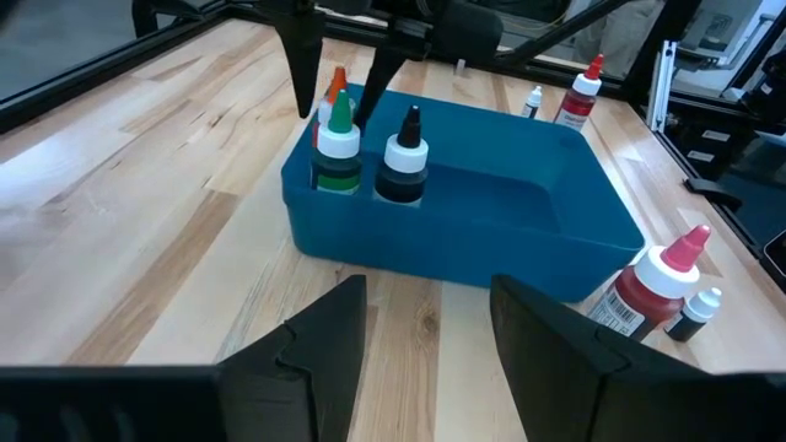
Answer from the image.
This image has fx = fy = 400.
Question: Suppose wrapping paper unrolled sideways across the frame reached the white cap at pixel (x=703, y=305) first and the black-top bottle at pixel (x=399, y=183) second. Which edge, right or left, did it start at?
Answer: right

Question: Cropping away the half of the image with the white cap at pixel (x=703, y=305), which half would be kept, left or right?
Answer: left

